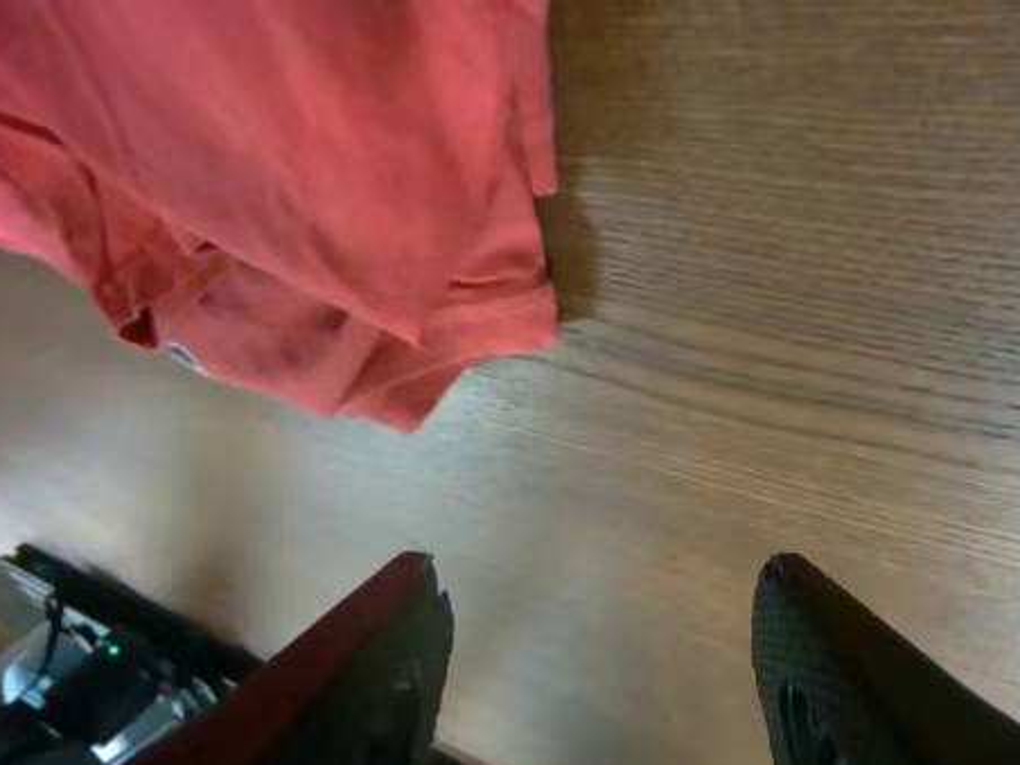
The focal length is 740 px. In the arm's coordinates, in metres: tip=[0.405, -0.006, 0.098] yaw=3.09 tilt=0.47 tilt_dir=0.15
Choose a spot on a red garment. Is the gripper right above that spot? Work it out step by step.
Red garment: at (312, 188)
Spot straight below the gripper: (803, 343)
Error right in the picture ≈ -0.100 m
Error up in the picture ≈ 0.039 m
Picture right, in the arm's axes = (cos(yaw), sin(yaw)) = (cos(3.09), sin(3.09)) = (-0.999, 0.052)
Picture up, in the arm's axes = (-sin(yaw), cos(yaw)) = (-0.052, -0.999)
Move = error right × picture right + error up × picture up = -0.100 × (-0.999, 0.052) + 0.039 × (-0.052, -0.999) = (0.098, -0.044) m
Goal = tip + move = (0.405, -0.006) + (0.098, -0.044) = (0.503, -0.050) m
Distance to move = √(0.098² + (-0.044)²) = 0.107 m
Lined up (within 0.02 m)? 0.107 ≥ 0.02, so no
